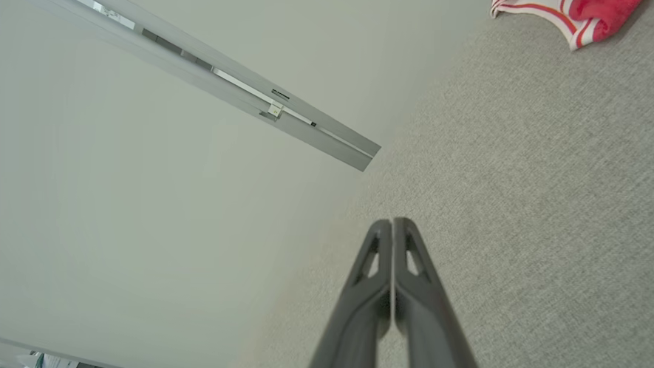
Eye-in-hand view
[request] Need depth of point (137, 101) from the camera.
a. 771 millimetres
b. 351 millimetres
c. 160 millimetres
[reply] a. 771 millimetres
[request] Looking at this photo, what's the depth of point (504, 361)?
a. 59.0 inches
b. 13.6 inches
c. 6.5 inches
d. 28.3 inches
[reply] c. 6.5 inches
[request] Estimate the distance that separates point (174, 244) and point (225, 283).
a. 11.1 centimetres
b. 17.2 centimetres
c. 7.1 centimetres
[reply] b. 17.2 centimetres
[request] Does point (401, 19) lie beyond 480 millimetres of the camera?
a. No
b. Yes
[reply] b. Yes
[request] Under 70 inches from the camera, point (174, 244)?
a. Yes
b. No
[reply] a. Yes
